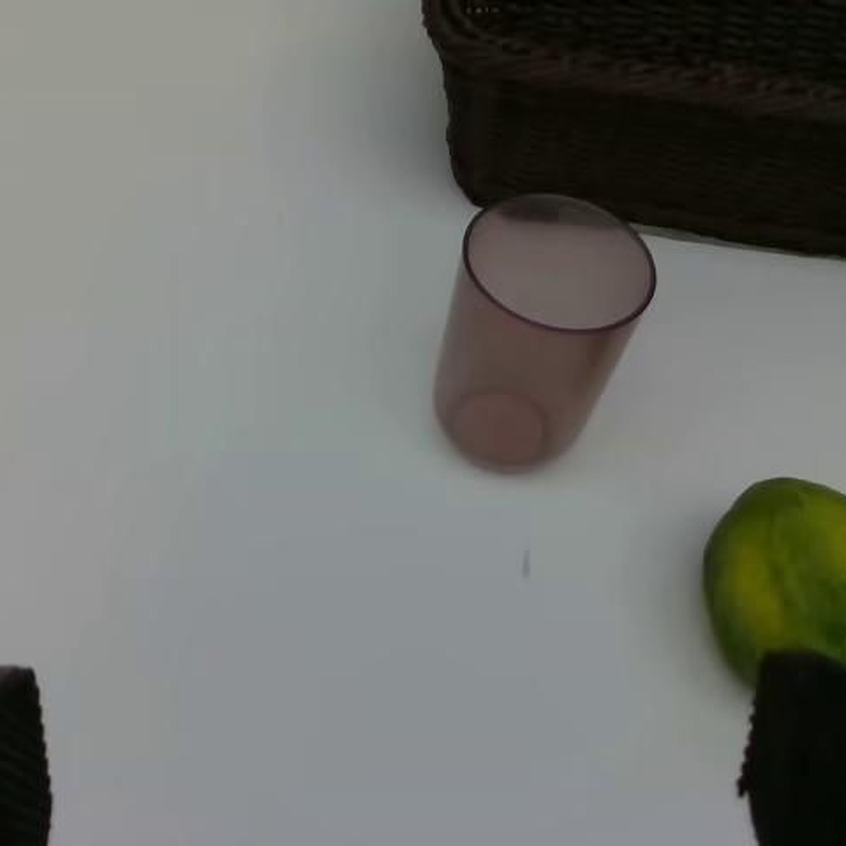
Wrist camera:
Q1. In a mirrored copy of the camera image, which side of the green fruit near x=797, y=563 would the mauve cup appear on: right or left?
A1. right

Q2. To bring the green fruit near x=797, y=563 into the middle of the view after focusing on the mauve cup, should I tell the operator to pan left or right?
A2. right

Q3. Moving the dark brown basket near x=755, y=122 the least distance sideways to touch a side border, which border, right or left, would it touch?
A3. right

